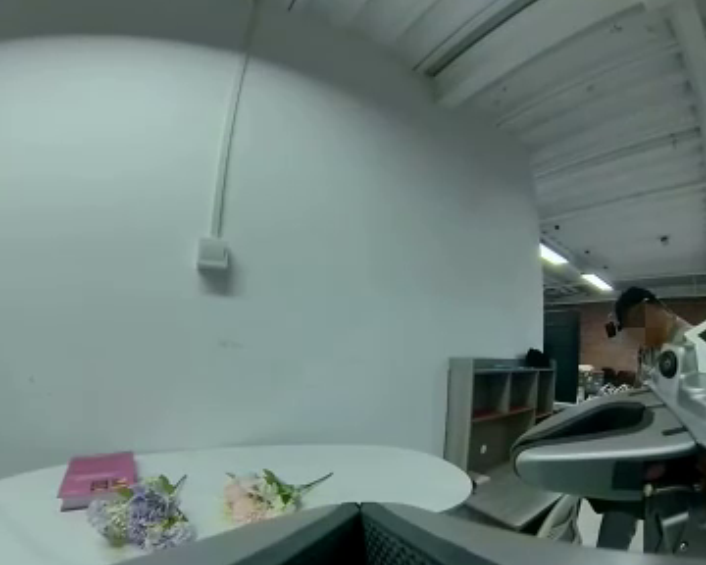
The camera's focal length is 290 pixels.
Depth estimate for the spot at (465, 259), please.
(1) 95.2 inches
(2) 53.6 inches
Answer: (2) 53.6 inches
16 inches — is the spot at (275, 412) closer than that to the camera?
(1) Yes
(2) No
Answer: (2) No
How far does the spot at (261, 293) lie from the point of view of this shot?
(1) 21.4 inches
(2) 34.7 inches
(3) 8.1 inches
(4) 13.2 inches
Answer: (2) 34.7 inches
